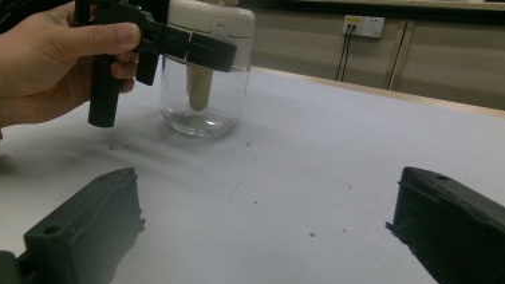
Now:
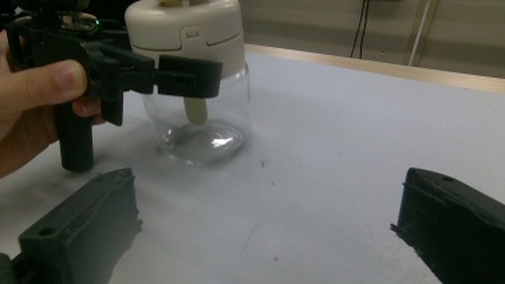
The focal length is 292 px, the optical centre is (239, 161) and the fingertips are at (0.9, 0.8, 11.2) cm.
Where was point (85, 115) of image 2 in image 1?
[119, 77]
